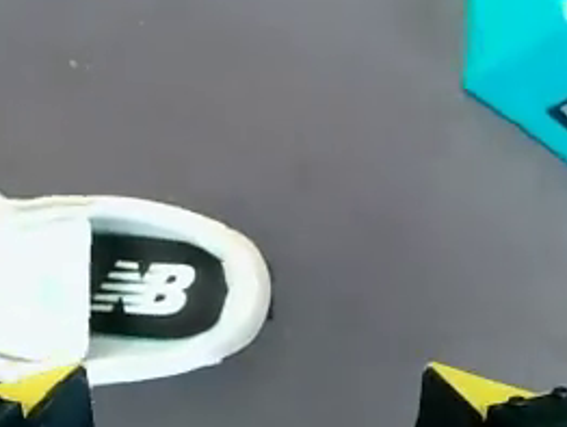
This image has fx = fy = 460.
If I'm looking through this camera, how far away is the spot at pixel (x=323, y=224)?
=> 33.0 centimetres
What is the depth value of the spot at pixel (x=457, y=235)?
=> 37.1 centimetres
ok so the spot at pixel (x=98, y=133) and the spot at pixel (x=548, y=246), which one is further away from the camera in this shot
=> the spot at pixel (x=548, y=246)
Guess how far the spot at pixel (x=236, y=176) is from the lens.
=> 31.4 centimetres
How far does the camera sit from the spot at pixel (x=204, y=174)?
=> 30.6 centimetres
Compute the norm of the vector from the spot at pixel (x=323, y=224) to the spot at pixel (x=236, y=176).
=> 7.2 centimetres
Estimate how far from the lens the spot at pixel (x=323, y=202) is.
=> 33.3 centimetres
